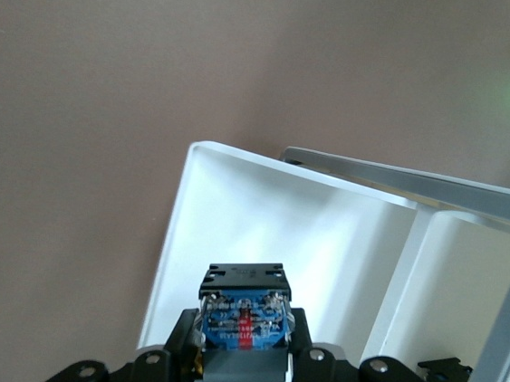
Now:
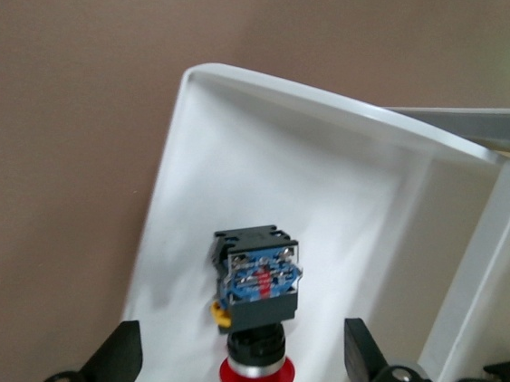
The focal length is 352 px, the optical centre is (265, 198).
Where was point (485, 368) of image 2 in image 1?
[419, 364]
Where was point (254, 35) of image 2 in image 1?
[253, 90]
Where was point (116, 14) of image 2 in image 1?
[142, 79]
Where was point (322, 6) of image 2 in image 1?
[310, 64]
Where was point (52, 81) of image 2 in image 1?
[92, 132]
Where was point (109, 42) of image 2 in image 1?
[136, 102]
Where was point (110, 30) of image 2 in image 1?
[138, 92]
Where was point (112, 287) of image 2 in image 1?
[135, 298]
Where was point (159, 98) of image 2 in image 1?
[176, 143]
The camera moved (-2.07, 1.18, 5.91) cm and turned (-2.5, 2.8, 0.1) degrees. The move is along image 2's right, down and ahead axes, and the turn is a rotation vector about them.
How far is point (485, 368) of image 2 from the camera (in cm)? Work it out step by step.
Match in image 1: (419, 364)
Lens distortion: small
With the camera's turn undone = (419, 364) rotated by (2.5, -2.8, -0.1) degrees = (396, 342)
Disparity in x = 396 - 485 = -89 px
Pixels from centre = 396 - 265 = 131 px
Depth = (focal length * move right - pixels from centre * move ahead) / disparity = (352 * (-2.07) - 131 * 5.91) / (-89) = (-728.64 - 774.21) / (-89) = -1502.85 / (-89) = 16.9 cm
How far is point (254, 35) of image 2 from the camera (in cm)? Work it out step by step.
Match in image 1: (253, 90)
Lens distortion: small
With the camera's turn undone = (253, 90) rotated by (2.5, -2.8, -0.1) degrees = (235, 73)
Disparity in y = 73 - 35 = 38 px
Pixels from centre = 73 - 198 = -125 px
Depth = (focal length * move down - pixels from centre * move ahead) / disparity = (352 * 1.18 - (-125) * 5.91) / 38 = (415.36 - (-738.75)) / 38 = 1154.11 / 38 = 30.4 cm
